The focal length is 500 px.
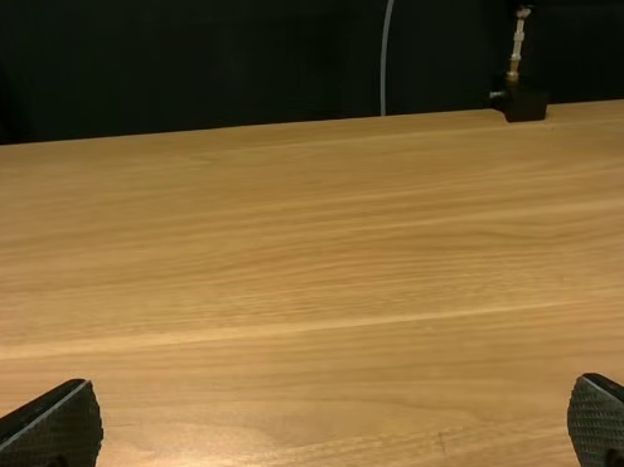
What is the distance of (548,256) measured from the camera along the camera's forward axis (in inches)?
13.95

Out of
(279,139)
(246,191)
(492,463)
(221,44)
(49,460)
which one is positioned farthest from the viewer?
(221,44)

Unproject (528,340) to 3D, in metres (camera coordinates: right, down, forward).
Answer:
(0.129, 0.064, 0.289)

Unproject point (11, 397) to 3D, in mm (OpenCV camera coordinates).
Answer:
(-168, 92, 280)

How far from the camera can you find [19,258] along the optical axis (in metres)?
0.39

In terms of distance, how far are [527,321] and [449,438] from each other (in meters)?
0.10

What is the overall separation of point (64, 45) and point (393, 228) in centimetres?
49.8

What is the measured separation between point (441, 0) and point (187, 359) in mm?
551

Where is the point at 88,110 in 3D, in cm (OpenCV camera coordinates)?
(-30.1, -16.7, 66.9)

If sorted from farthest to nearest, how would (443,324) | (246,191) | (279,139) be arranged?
(279,139), (246,191), (443,324)

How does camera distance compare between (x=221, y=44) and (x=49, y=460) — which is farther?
(x=221, y=44)

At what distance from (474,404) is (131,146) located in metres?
0.46

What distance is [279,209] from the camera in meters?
0.43

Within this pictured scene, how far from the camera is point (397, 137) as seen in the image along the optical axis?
1.782 ft

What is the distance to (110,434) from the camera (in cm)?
25.5

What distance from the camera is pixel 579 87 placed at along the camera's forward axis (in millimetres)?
693

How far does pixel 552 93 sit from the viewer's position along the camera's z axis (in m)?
0.70

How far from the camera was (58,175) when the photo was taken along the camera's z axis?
1.678 ft

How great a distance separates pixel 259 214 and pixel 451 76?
0.40 meters

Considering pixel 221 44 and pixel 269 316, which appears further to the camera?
pixel 221 44

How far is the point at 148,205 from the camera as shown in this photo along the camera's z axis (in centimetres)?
45.1

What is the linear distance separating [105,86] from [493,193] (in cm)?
51.2

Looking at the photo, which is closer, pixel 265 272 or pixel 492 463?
pixel 492 463
